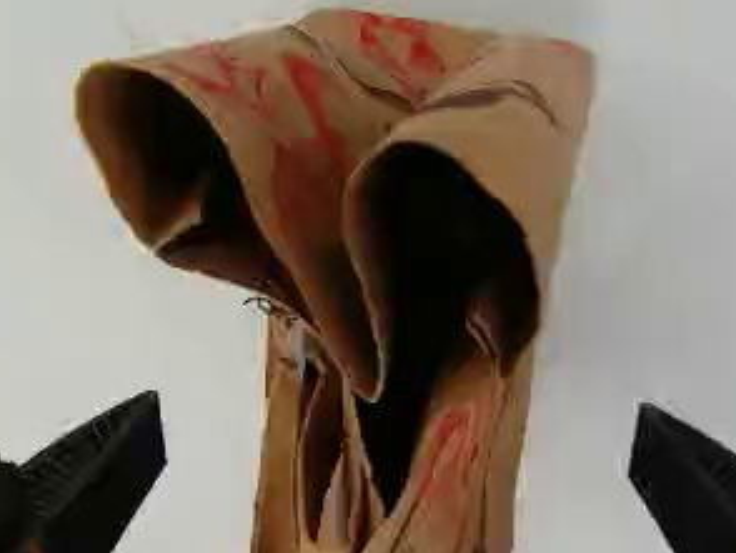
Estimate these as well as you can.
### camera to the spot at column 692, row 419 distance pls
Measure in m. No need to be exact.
About 0.50 meters.

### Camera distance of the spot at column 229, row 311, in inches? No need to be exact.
About 19 inches from the camera.

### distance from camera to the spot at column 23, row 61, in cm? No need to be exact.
41 centimeters, roughly.

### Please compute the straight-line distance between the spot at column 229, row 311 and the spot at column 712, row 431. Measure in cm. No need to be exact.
42 centimeters or so.

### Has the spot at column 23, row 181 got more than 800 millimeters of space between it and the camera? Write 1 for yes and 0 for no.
0

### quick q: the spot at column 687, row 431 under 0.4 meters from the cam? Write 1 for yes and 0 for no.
1

